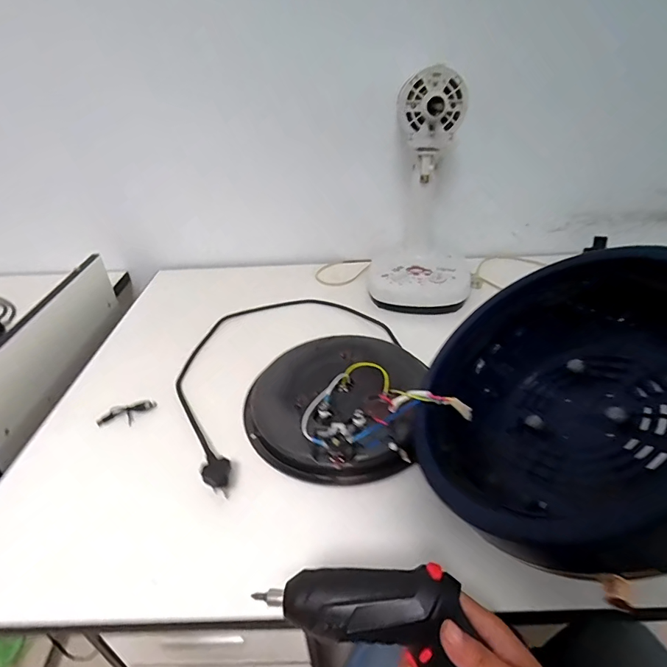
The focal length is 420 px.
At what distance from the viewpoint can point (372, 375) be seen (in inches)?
21.24

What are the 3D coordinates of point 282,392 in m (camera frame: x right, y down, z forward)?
(-0.068, 0.078, 0.556)

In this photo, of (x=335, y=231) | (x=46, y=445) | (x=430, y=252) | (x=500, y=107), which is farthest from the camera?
(x=335, y=231)

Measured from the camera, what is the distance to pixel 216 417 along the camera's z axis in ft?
1.810

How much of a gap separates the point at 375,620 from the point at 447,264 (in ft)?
2.280

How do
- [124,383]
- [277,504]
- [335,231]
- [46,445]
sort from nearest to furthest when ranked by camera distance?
[277,504] → [46,445] → [124,383] → [335,231]

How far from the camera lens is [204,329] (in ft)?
2.399

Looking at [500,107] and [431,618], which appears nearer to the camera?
[431,618]

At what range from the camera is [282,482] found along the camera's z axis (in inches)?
18.47

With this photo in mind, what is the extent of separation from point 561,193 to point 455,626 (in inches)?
34.52

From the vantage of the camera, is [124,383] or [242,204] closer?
[124,383]

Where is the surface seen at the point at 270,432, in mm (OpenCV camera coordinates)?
(-75, 118, 500)

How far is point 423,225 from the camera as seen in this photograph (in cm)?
83.9

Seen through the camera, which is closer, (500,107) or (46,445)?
(46,445)

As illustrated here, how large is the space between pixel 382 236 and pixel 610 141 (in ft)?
1.414

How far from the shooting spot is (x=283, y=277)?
87.4cm

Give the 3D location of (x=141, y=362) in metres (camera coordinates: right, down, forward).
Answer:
(-0.303, 0.046, 0.662)

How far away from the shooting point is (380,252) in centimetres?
94.9

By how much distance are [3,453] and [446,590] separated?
1.917ft

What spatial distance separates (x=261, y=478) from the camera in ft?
1.559

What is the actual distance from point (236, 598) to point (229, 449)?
170mm

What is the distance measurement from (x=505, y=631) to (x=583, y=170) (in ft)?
2.460

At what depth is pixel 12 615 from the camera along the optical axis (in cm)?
37.0
